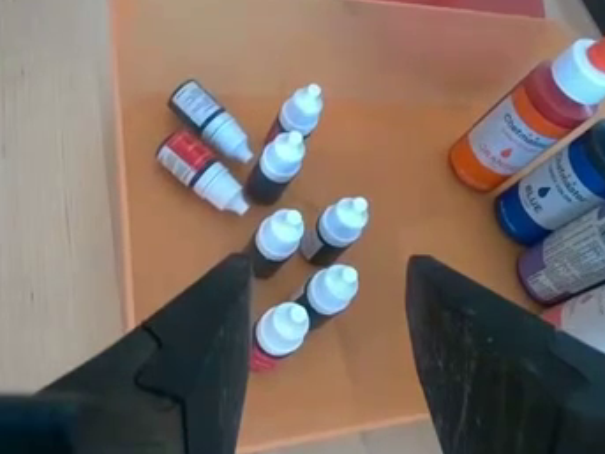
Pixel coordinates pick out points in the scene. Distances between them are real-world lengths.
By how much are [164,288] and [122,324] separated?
0.023m

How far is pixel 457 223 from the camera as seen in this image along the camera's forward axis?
0.317 metres

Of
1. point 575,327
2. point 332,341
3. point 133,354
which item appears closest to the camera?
point 133,354

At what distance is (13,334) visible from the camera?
21.5cm

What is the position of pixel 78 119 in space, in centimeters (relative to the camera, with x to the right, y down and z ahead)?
(-10.6, -5.1, 26.4)

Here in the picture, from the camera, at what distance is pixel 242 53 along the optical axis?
27.7 centimetres

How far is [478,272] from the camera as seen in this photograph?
1.006ft

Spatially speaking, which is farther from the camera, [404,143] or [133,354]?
[404,143]

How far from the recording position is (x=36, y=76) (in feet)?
0.873

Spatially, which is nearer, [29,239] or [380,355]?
[29,239]

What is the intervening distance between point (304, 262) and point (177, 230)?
0.061 metres

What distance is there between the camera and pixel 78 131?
26.1 centimetres

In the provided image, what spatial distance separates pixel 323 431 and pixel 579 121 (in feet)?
0.627

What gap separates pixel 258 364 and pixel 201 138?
0.359 ft

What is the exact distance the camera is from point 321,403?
0.245 m

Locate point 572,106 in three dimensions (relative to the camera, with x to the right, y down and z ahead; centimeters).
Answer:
(12.9, -5.8, 27.6)

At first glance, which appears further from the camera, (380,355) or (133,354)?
(380,355)

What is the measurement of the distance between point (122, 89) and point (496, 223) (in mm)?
214

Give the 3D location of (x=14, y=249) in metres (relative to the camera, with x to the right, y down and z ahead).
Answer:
(-0.117, 0.009, 0.229)

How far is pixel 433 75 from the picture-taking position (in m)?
0.328

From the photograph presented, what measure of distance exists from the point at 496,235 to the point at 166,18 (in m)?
0.208

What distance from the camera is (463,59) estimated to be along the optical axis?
324mm

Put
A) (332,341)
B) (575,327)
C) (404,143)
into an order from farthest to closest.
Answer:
(404,143) > (575,327) > (332,341)
